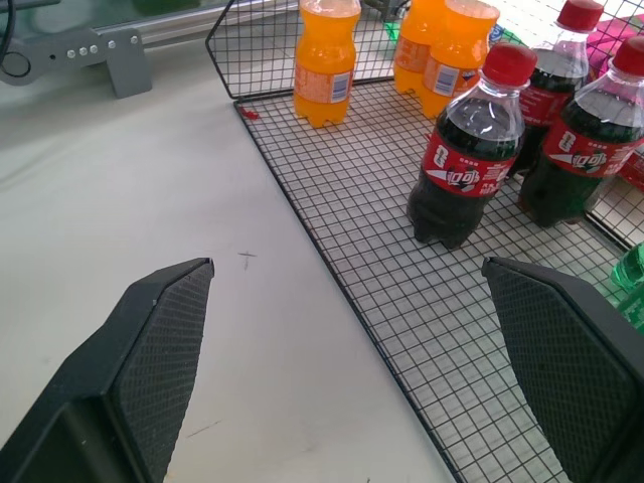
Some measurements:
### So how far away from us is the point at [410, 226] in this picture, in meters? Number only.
0.353

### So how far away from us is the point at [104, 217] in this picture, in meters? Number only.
0.326

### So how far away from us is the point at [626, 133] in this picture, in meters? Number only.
0.284

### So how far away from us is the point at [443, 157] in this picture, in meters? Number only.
0.277

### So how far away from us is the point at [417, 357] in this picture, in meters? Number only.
0.272

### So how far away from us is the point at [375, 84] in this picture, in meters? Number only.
0.518

